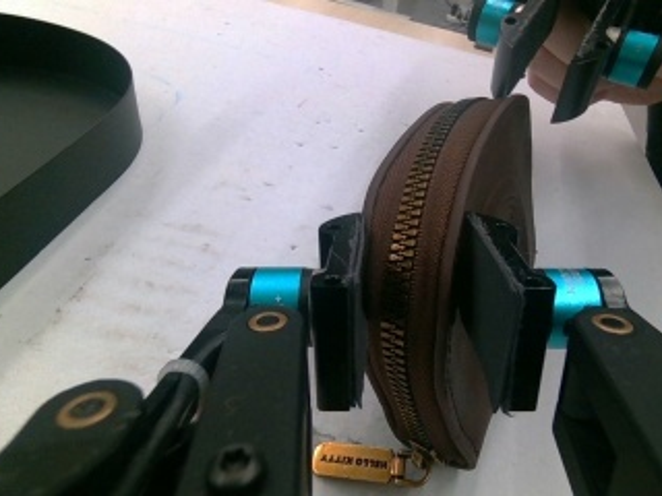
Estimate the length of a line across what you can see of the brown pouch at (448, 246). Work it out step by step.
Actual size ≈ 9.0 cm
Endpoints: (443, 461), (453, 103)
Size in the image = √((453 - 443)² + (461 - 103)²) = 358 px
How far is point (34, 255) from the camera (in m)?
0.165
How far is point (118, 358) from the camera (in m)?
0.144
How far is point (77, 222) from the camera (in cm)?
18.3
